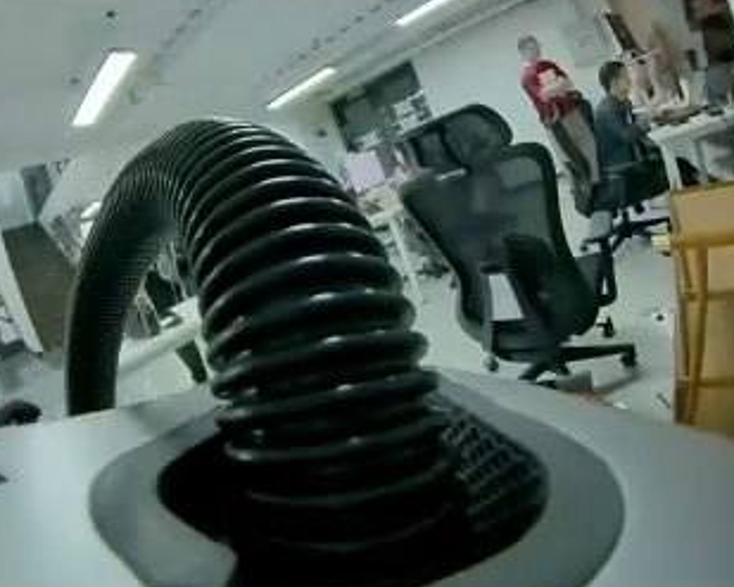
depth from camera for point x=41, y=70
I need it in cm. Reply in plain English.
The distance between the lens and point x=41, y=70 is 192.7 cm.

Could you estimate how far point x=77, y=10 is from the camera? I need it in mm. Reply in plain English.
The distance between the lens and point x=77, y=10 is 1534 mm.

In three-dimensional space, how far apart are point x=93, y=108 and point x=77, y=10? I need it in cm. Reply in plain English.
Straight-line distance, point x=93, y=108 to point x=77, y=10: 91.8 cm.

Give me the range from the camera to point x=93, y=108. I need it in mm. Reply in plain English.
Point x=93, y=108 has a depth from the camera of 2317 mm.

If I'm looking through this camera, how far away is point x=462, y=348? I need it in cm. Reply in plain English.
Point x=462, y=348 is at a depth of 208.5 cm.

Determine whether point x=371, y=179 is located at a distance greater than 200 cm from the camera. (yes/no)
Yes.

